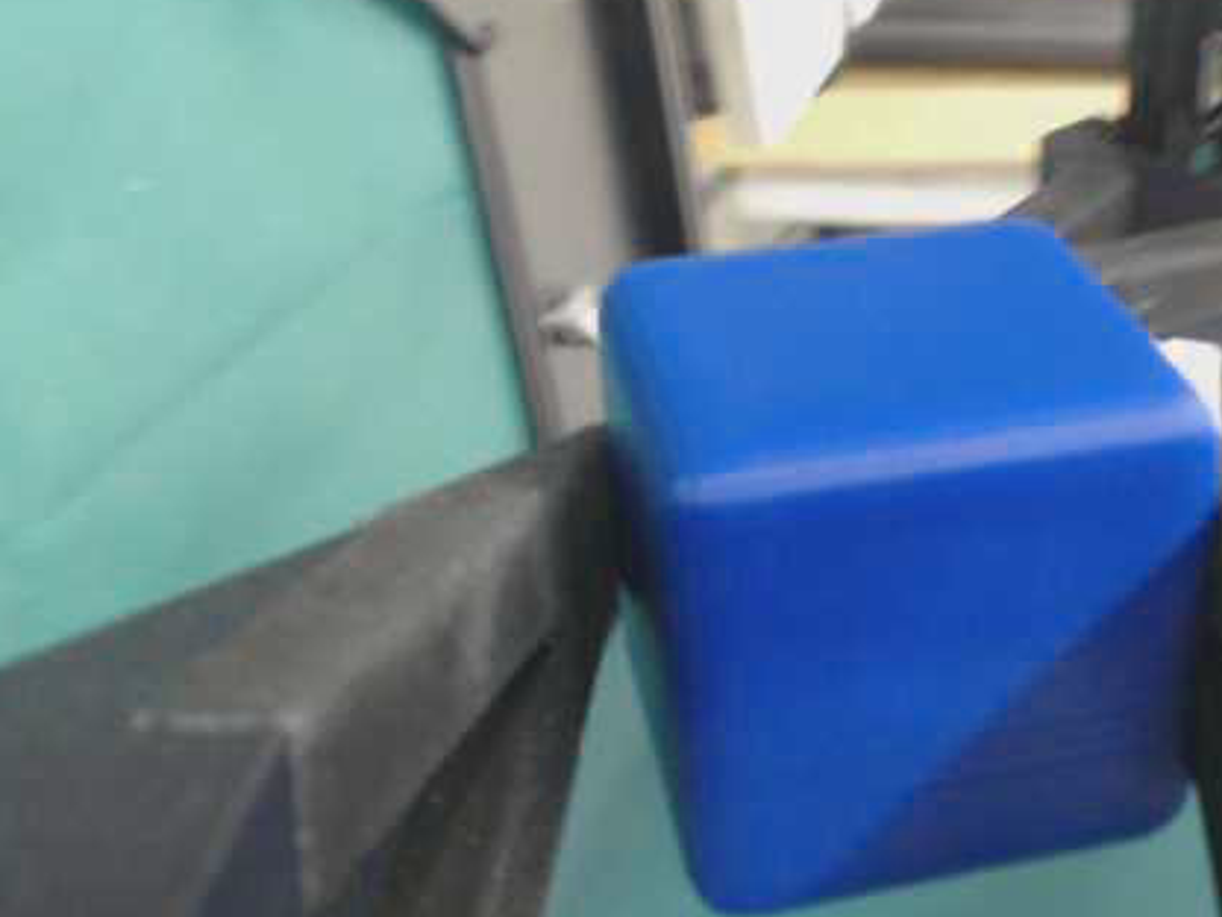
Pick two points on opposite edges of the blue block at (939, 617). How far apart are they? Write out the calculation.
Real size ≈ 4.8 cm
Edges: (887, 239), (974, 865)
Size in the image = sqrt((974 - 887)^2 + (865 - 239)^2) = 632 px
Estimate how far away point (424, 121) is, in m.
0.641
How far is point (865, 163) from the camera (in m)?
1.749
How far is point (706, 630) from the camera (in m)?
0.125
